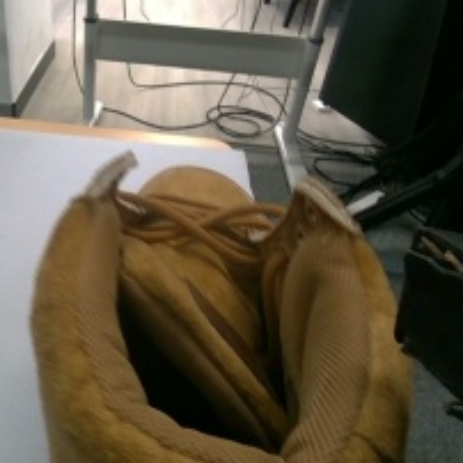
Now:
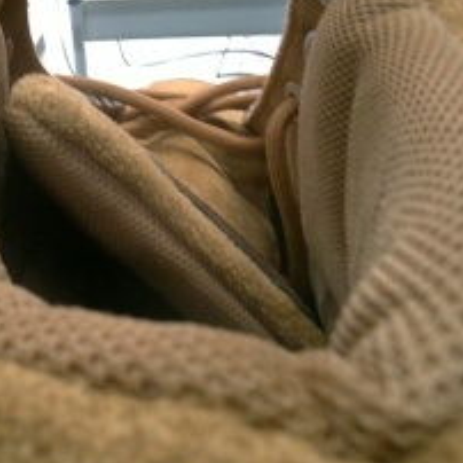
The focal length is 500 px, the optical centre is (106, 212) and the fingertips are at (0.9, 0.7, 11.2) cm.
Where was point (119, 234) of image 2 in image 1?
[175, 350]
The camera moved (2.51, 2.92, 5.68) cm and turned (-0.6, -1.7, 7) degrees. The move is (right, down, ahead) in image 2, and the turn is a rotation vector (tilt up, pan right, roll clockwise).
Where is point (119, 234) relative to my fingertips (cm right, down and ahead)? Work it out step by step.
Same point in image 1: (175, 350)
Lens distortion: small
Without the rotation = (175, 350) rotated by (0.6, 1.7, -7) degrees = (206, 335)
Disparity in y = 335 - 234 = 101 px
Pixels from centre = 335 - 212 = 123 px
Depth = (focal length * move down - pixels from centre * move ahead) / disparity = (500 * 2.92 - 123 * 5.68) / 101 = (1460 - 698.64) / 101 = 761.36 / 101 = 7.5 cm
Right of the camera = (x - centre x) * depth / focal length = (119 - 106) * 7.5 / 500 = 0.2 cm
Down from the camera = (y - centre y) * depth / focal length = (234 - 212) * 7.5 / 500 = 0.3 cm
Offset = (right, down, depth) - fingertips = (0.2, 0.3, 7.5) - (0.9, 0.7, 11.2) = (-0.7, -0.4, -3.7) cm
Would the fingertips close on that exact spot? maybe
